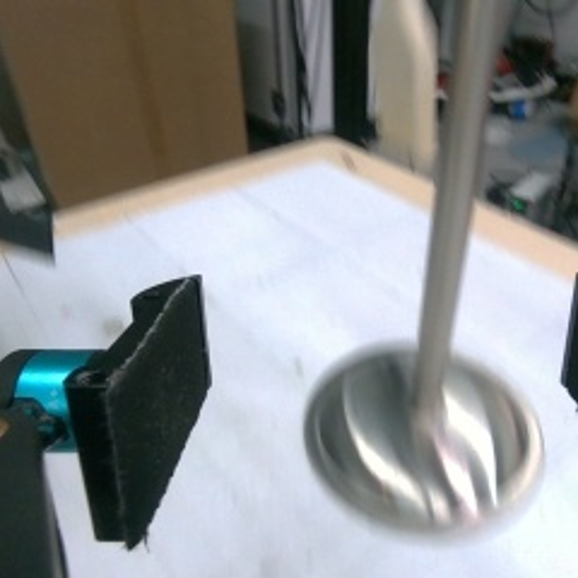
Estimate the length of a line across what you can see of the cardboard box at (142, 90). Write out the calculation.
Actual size ≈ 73.2 cm
Edge pixels: (23, 103), (239, 81)
Size in the image = √((239 - 23)² + (103 - 81)²) = 217 px
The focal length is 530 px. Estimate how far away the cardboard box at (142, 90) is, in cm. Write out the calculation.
Depth = focal length · actual size / size in the image = 530 · 73.2 / 217 = 178.8 cm
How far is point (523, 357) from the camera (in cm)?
38.3
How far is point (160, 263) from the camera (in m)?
0.494
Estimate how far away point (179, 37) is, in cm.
178.0
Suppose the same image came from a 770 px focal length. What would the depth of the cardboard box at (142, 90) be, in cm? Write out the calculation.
Depth = focal length · actual size / size in the image = 770 · 73.2 / 217 = 259.7 cm
